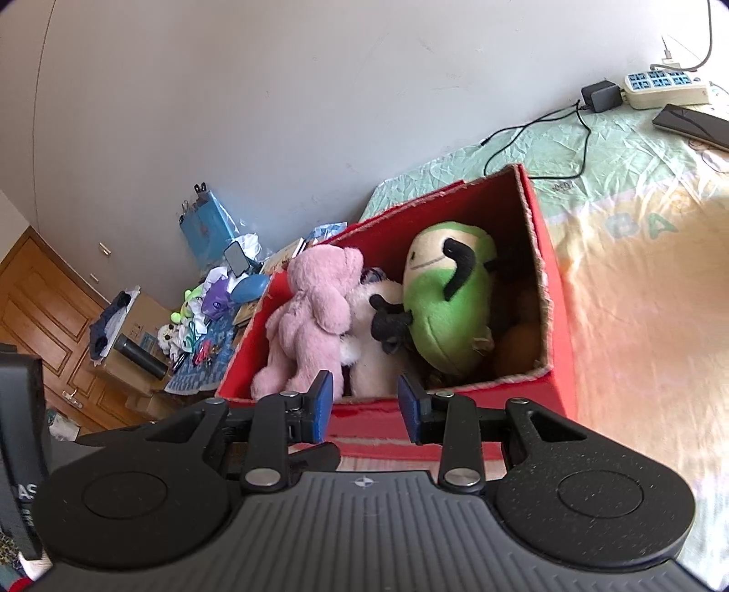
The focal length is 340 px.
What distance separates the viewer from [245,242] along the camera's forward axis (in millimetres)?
897

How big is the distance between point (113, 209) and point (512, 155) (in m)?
1.424

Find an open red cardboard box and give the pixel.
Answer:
(558, 341)

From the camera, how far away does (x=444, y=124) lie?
58.3 cm

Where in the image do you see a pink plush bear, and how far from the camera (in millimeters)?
[315, 309], 268 millimeters

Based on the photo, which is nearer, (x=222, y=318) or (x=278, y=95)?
(x=278, y=95)

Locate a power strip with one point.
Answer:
[664, 89]

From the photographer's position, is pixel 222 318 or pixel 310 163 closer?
pixel 310 163

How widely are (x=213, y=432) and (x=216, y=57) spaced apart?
0.794 meters

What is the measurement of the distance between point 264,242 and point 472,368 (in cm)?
88.2

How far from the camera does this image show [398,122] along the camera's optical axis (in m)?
0.606

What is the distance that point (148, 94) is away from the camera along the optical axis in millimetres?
657

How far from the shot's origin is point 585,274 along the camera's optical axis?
0.908 feet

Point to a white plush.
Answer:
(378, 347)

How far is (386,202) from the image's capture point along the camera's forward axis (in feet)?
2.109

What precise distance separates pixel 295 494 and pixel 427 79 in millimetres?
648

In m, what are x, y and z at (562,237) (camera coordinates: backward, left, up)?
(-0.321, -0.213, 0.063)

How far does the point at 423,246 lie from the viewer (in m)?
0.253

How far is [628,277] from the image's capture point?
9.49 inches

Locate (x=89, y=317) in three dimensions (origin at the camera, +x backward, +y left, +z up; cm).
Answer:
(-189.7, 202.6, -15.8)

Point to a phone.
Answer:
(692, 123)

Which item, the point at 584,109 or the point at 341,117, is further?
the point at 341,117
